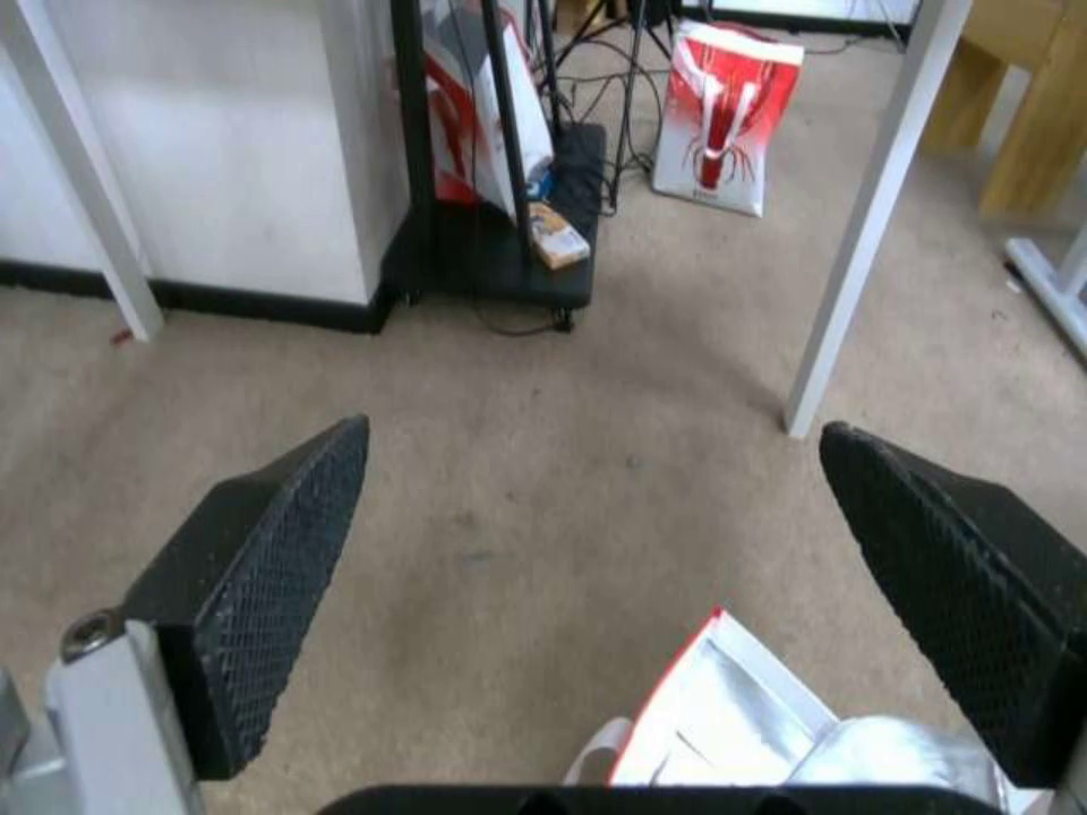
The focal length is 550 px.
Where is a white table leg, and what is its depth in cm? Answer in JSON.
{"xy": [51, 92], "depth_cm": 81.9}
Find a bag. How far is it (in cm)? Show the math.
Pixel: (734, 77)
Edges: (666, 102), (775, 129)
Apparent size = sqrt((775 - 666)^2 + (129 - 102)^2) = 112 px
Real size: about 26.3 cm
Distance from the camera = focal length * real size / apparent size = 550 * 26.3 / 112 = 129.2 cm
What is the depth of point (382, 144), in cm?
103.9
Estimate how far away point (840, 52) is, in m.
2.361
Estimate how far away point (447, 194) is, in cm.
122.4
